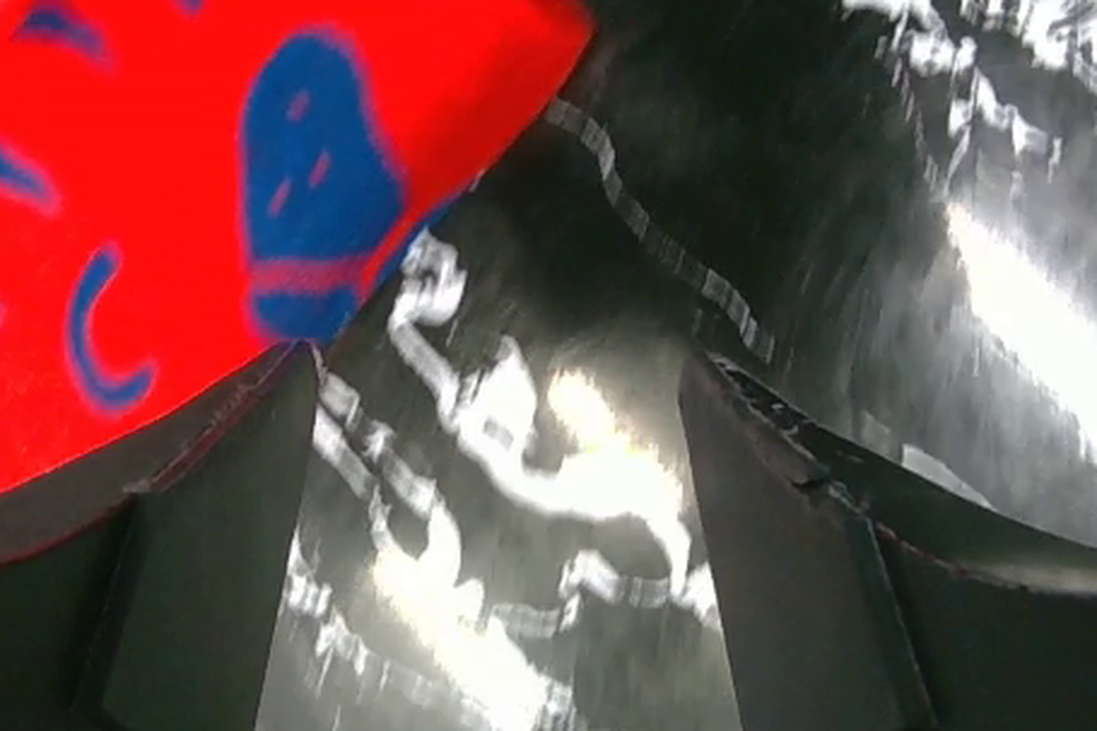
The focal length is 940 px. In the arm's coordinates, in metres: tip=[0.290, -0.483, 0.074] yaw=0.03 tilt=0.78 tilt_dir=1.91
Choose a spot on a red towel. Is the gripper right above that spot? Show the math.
Red towel: at (148, 145)
Going straight down, the gripper lands at: (576, 307)
Offset right in the image: about -0.104 m
Offset up in the image: about 0.032 m
Image right, in the arm's axes = (cos(yaw), sin(yaw)) = (cos(0.03), sin(0.03)) = (1.000, 0.030)
Image up, in the arm's axes = (-sin(yaw), cos(yaw)) = (-0.030, 1.000)
Move = offset right * image right + offset up * image up = -0.104 * (1.000, 0.030) + 0.032 * (-0.030, 1.000) = (-0.105, 0.029) m
Target = tip + move = (0.290, -0.483) + (-0.105, 0.029) = (0.185, -0.454) m
Length of the move = sqrt((-0.105)^2 + 0.029^2) = 0.109 m
Lined up (within 0.02 m)? 0.109 >= 0.02, so no
